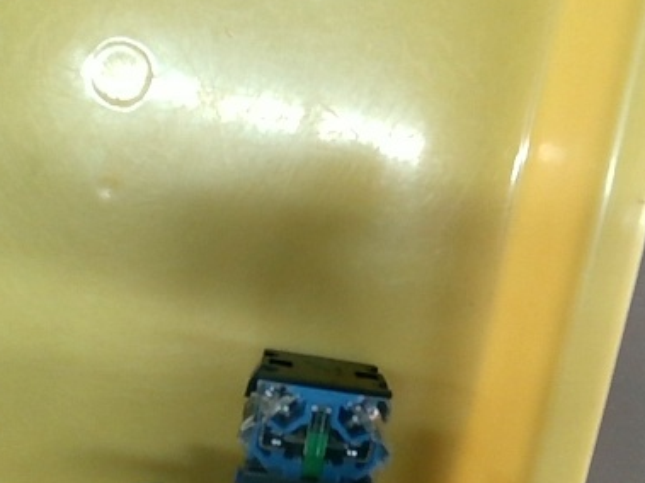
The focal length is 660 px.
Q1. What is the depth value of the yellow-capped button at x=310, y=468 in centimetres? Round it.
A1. Roughly 16 centimeters.

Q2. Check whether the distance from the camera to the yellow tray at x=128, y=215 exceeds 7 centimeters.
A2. Yes.

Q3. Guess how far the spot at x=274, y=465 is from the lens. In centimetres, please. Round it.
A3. Roughly 16 centimeters.

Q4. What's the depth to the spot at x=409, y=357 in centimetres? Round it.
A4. Roughly 18 centimeters.

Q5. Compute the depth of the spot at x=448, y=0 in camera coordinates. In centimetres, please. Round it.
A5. Roughly 17 centimeters.

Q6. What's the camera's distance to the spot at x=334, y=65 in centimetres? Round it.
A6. Roughly 17 centimeters.

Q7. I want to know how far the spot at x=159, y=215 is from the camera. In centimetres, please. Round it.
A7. Roughly 18 centimeters.

